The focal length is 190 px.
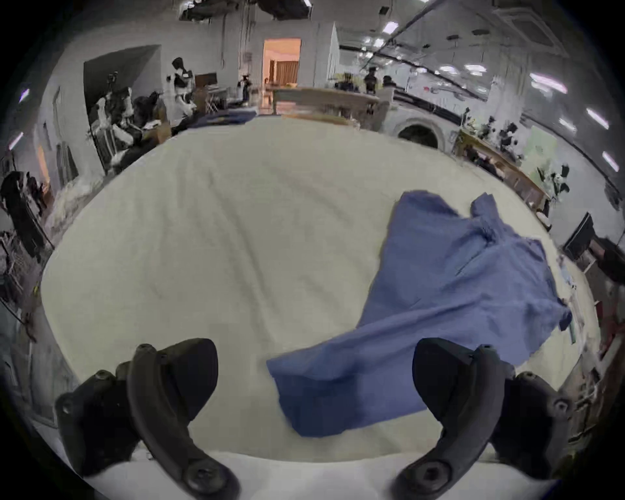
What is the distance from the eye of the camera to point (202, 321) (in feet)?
0.51

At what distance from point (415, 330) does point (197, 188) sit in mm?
401

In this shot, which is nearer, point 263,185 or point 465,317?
point 465,317

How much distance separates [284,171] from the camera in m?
0.35

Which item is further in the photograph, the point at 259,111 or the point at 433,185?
the point at 259,111

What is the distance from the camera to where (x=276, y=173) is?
0.34m

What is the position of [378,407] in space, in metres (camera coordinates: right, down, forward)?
(0.058, 0.138, 0.117)

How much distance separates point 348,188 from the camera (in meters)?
0.32

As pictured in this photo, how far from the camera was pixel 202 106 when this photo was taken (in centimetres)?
273.4

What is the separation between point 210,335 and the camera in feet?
0.48

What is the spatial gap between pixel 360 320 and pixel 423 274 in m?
0.11

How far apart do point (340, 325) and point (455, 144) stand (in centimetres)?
163.3

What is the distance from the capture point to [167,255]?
0.20m

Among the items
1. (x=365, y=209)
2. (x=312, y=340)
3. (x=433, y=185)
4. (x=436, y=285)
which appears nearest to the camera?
(x=312, y=340)

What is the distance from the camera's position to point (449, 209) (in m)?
0.29

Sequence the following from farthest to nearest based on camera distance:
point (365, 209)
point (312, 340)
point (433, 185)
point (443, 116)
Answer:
1. point (443, 116)
2. point (433, 185)
3. point (365, 209)
4. point (312, 340)

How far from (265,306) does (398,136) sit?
144.1 centimetres

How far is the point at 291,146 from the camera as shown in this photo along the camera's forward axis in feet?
1.48

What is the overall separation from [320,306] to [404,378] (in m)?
0.11

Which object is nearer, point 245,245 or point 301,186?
point 245,245

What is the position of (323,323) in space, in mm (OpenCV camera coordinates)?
(10, 70, 167)

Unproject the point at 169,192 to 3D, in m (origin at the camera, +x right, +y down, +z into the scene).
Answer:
(-0.279, -0.114, 0.281)

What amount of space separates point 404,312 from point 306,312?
10.4 cm
